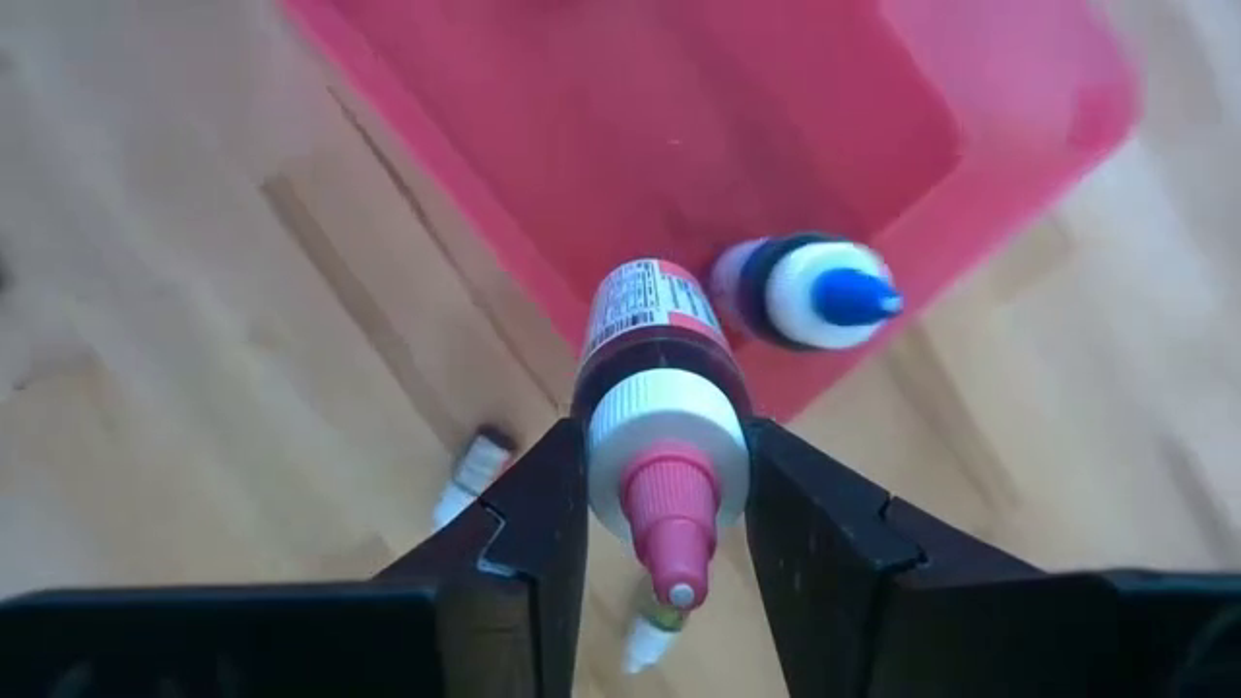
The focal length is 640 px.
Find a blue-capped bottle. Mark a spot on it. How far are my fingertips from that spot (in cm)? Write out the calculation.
Where the fingertips would meet: pixel (679, 455), depth ≈ 10.9 cm
Blue-capped bottle: pixel (803, 289), depth ≈ 15.9 cm
Ahead = object depth - fingertip depth = 15.9 - 10.9 = 5.0 cm
Right of the fingertips ≈ 3.6 cm
Down from the fingertips ≈ -3.3 cm
Total distance = sqrt(ahead^2 + right^2 + down^2) = sqrt(5.0^2 + 3.6^2 + (-3.3)^2) = 7.0 cm
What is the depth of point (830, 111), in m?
0.252
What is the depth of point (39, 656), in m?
0.034
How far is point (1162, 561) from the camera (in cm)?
28.5
